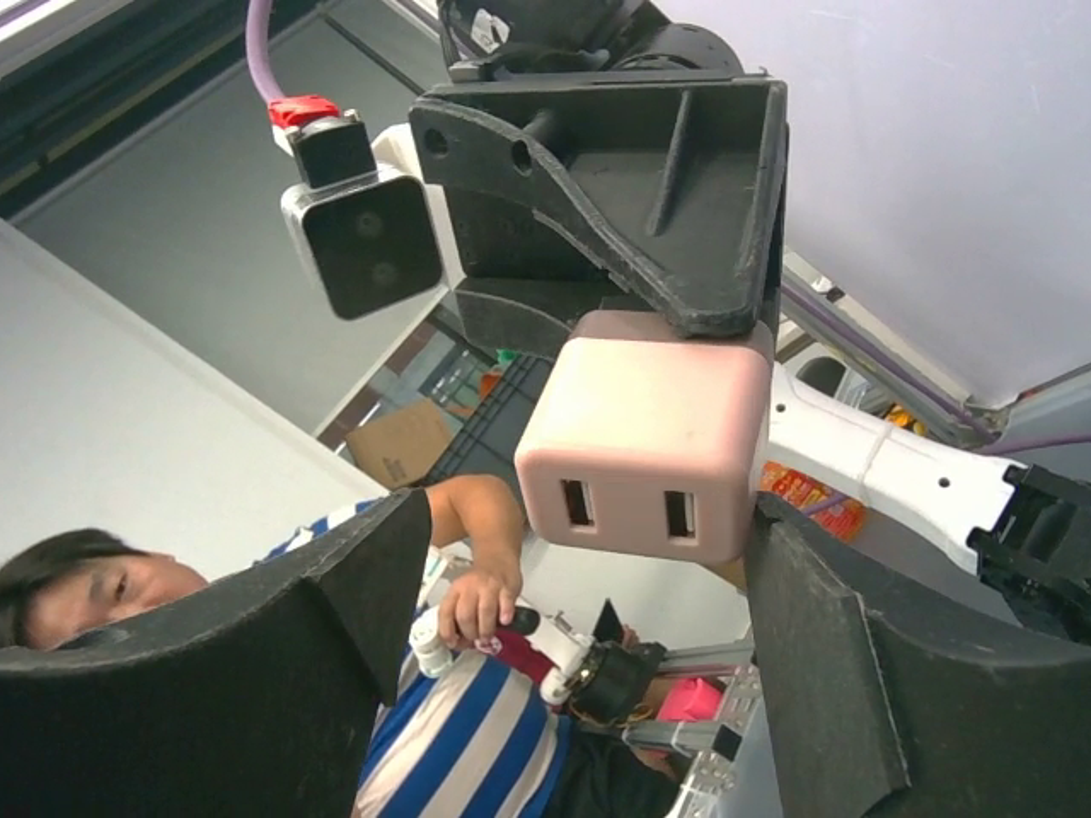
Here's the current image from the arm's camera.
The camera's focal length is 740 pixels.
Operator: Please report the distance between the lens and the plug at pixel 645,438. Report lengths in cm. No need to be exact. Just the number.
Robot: 12
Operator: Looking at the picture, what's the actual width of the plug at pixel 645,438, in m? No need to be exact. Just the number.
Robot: 0.04
